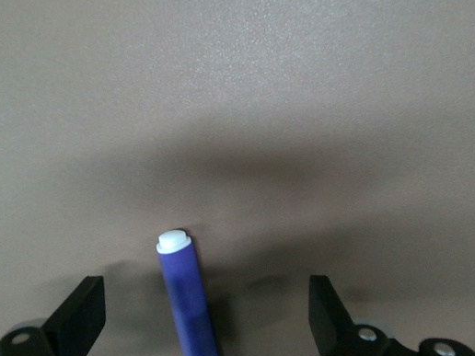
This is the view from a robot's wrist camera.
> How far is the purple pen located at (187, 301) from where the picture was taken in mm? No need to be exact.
152
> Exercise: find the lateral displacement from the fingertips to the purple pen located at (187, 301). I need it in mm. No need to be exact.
8 to the left
